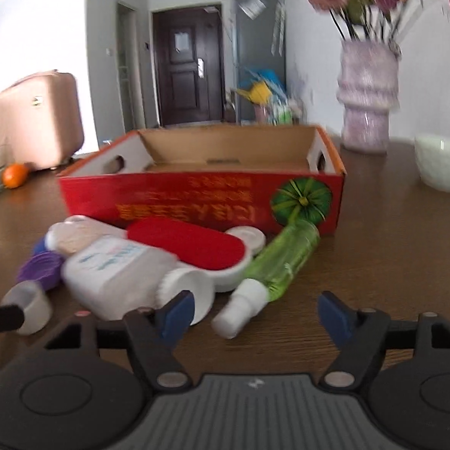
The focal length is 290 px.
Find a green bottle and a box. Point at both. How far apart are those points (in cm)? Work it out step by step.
Green bottle: pixel (268, 277), depth: about 19.9 cm
Box: pixel (221, 178), depth: about 25.9 cm
Difference across the image: about 9.1 cm
Depth difference = 25.9 - 19.9 = 6.0 cm
Distance = sqrt(difference across the image^2 + depth difference^2) = sqrt(9.1^2 + 6.0^2) = 10.9 cm
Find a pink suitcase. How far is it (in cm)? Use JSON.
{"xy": [34, 117], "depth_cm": 45.8}
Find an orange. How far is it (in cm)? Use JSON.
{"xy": [19, 169], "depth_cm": 46.3}
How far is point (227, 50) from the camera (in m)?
3.936
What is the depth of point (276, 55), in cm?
260.0
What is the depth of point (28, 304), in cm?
17.5
